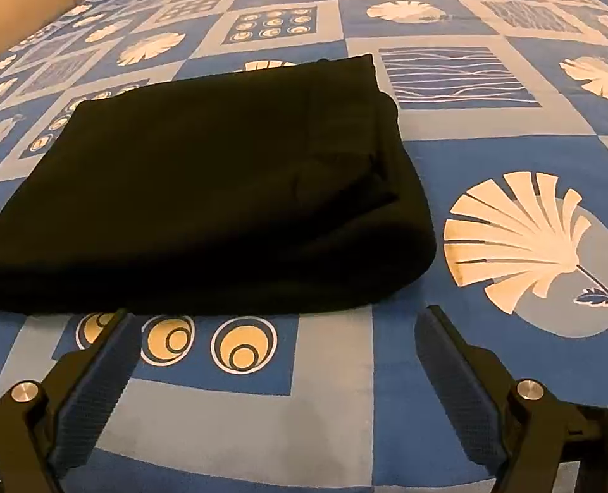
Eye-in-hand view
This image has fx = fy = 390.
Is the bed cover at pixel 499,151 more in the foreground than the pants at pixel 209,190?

Nope

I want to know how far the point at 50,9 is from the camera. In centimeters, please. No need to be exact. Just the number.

105

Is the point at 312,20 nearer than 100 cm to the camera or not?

Yep

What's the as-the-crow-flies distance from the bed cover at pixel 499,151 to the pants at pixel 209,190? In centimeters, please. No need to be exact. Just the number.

22

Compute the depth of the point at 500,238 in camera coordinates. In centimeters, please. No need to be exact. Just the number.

22

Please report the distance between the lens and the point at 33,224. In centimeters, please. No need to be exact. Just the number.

22

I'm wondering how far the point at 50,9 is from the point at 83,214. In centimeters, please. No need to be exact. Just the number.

147

